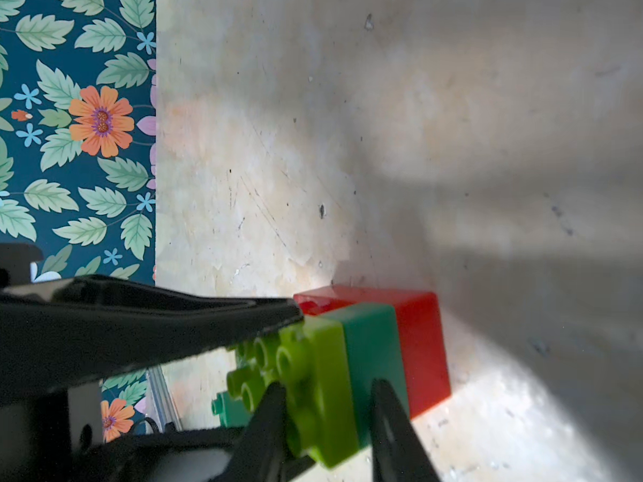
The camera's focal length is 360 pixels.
- A person facing the same way as the camera: which side of the lime-green brick at (317, 401) is the red brick at (421, 328) on for them, left or right?
- right
- Which half of the photo could you skip when looking for the red brick at (421, 328), left or right?
- left
